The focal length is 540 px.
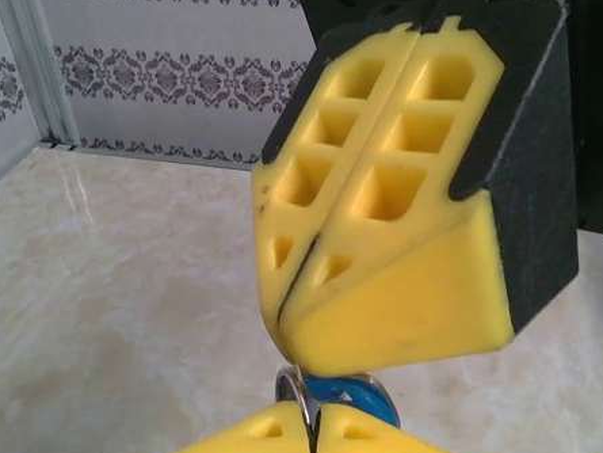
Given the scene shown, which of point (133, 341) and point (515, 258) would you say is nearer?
point (515, 258)

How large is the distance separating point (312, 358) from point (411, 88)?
5.1 cm

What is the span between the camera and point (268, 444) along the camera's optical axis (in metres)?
0.076

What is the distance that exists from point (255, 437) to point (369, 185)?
0.045 metres

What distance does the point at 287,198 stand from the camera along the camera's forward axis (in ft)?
0.342

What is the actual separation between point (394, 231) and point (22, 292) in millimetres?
490

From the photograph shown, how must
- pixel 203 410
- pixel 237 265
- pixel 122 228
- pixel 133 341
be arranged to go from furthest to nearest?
1. pixel 122 228
2. pixel 237 265
3. pixel 133 341
4. pixel 203 410

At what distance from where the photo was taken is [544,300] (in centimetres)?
10.2

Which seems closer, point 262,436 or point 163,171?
point 262,436

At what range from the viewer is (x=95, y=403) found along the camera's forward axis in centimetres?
39.2

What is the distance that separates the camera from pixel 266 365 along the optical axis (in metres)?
0.419

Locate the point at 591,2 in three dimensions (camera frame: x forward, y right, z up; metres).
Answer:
(0.106, 0.058, 0.045)

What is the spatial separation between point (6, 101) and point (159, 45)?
21.3cm

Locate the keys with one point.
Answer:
[351, 395]

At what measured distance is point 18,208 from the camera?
595 mm

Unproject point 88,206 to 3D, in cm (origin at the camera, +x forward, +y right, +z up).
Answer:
(59.6, -23.6, 2.2)

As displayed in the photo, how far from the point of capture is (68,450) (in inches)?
14.26

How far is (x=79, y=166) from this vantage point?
2.184 ft
